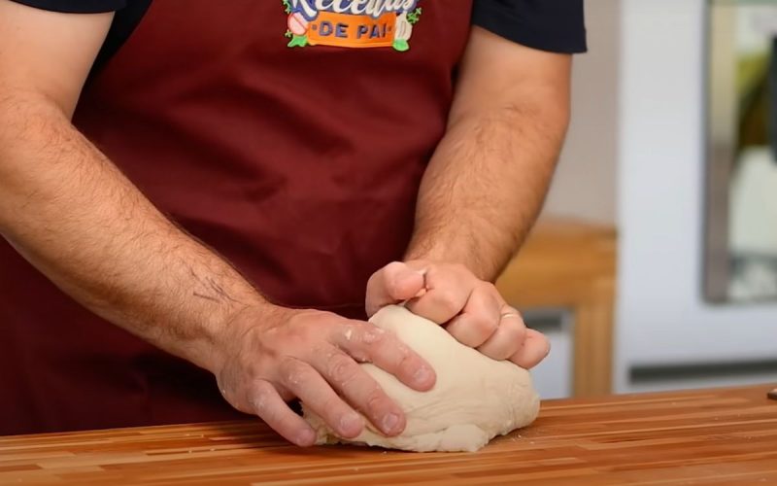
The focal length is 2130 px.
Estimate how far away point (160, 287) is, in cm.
185.4
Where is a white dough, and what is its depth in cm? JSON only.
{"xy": [453, 397], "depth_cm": 176.8}
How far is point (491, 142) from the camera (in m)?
2.148
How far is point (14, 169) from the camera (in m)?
1.853
